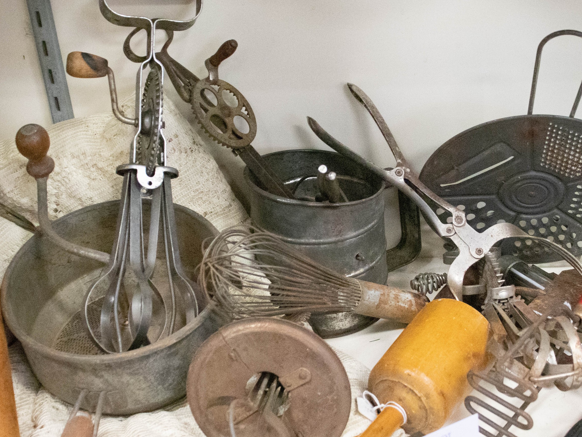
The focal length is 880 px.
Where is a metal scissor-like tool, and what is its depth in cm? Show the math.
Pixel: (429, 203)
Edge pixels: (308, 118), (573, 261)
Size in the image = √((573 - 308)² + (261 - 118)²) = 301 px
Actual size ≈ 25.9 cm
Distance = focal length · actual size / size in the image = 880 · 25.9 / 301 = 75.7 cm
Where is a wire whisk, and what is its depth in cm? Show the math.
Pixel: (290, 281)
Edge pixels: (201, 263), (419, 309)
Size in the image = √((419 - 201)² + (309 - 263)²) = 223 px
Actual size ≈ 18.4 cm
Distance = focal length · actual size / size in the image = 880 · 18.4 / 223 = 72.6 cm
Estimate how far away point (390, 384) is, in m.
0.660
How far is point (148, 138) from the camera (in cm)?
71.3
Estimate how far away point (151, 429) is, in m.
0.673
